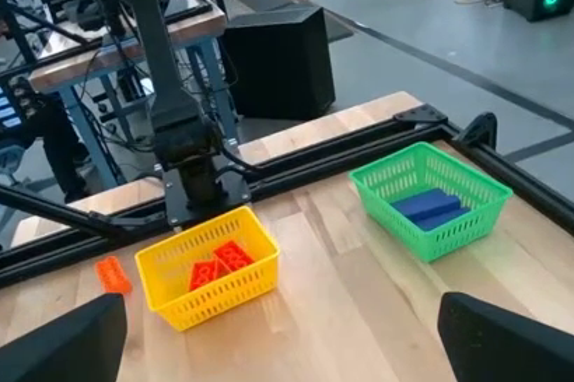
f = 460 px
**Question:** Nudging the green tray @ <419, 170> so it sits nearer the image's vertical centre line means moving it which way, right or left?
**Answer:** left

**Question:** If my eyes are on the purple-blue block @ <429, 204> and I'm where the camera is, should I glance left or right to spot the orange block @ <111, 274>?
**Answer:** left

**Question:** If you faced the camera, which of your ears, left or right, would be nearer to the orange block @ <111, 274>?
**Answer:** right

